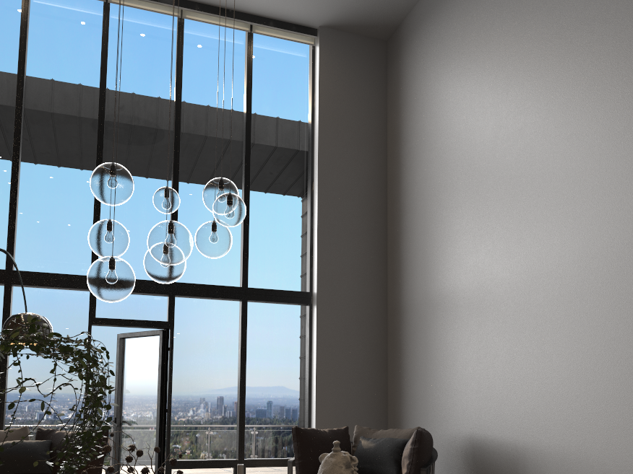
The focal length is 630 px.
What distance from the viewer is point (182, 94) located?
319 inches

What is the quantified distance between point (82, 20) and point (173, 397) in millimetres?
4529

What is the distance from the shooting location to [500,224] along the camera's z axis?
5.93 metres

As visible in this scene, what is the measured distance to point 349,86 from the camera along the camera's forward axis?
28.2ft

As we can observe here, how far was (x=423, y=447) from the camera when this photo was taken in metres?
5.40

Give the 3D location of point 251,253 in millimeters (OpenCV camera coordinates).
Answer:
(-805, 209, 7874)

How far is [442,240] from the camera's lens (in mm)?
6898

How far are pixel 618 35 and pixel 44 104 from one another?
5.88 m

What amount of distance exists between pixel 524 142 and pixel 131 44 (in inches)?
191

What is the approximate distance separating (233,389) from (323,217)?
2.40 meters

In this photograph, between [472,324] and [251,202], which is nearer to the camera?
[472,324]

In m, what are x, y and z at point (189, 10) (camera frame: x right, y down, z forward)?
(-1.53, -2.69, 8.22)

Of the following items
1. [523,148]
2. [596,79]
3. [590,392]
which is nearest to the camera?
[590,392]

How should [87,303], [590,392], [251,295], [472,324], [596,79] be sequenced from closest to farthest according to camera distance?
[590,392] → [596,79] → [472,324] → [87,303] → [251,295]

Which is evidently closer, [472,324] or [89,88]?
[472,324]

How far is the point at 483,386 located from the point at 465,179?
2128 millimetres

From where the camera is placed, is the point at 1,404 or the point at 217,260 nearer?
the point at 1,404

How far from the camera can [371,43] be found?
8.87 metres

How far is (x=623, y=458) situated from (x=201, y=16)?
22.4 ft

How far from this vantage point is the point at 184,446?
7.01 metres

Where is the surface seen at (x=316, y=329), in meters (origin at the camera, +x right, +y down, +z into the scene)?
(0.00, 1.12, 7.62)

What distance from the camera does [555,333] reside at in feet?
16.4

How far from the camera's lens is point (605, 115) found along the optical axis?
4.87 meters
